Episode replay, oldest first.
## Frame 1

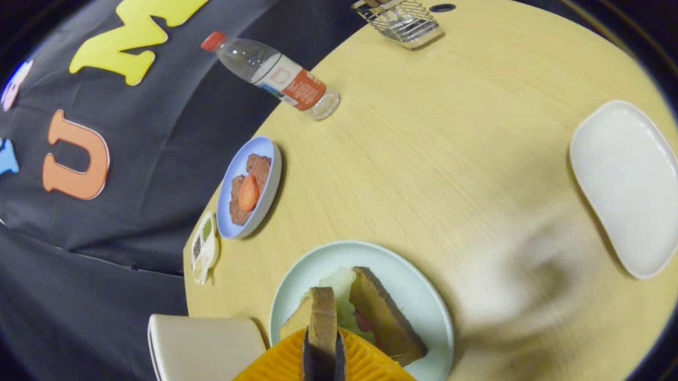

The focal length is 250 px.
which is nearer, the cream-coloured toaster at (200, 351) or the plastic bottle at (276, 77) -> the cream-coloured toaster
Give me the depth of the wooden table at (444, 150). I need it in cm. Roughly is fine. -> ~22 cm
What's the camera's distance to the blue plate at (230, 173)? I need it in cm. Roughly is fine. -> ~49 cm
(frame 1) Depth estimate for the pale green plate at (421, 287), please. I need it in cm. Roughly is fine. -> ~17 cm
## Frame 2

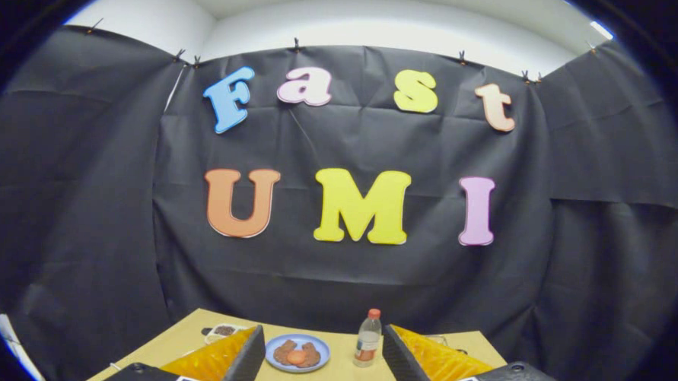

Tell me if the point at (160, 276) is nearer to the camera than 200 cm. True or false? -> true
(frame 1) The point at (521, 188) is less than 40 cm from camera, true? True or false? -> true
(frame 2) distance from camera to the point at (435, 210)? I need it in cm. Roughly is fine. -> ~89 cm
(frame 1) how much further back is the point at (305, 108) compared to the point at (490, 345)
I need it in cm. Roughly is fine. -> ~24 cm
